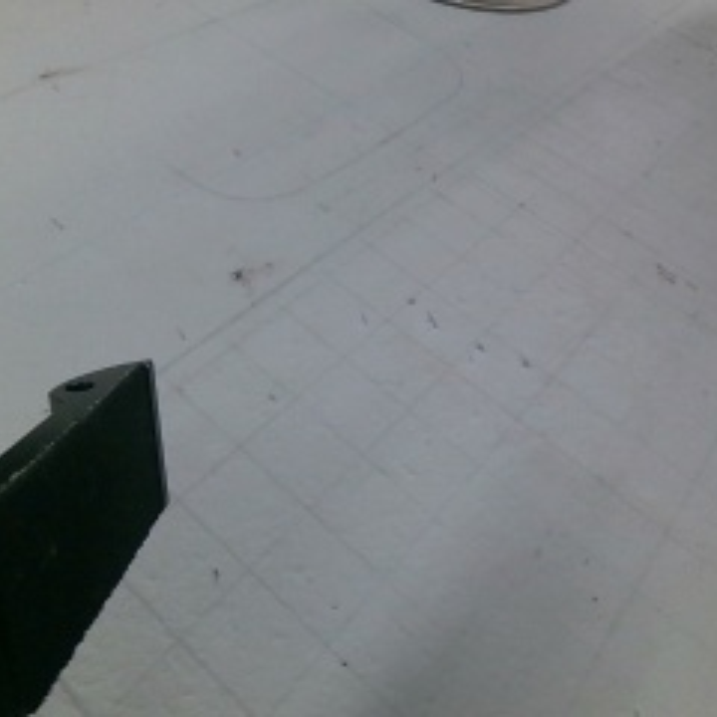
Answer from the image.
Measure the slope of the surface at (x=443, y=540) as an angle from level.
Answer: ~0°
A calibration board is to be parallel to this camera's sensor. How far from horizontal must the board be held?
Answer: ~37°
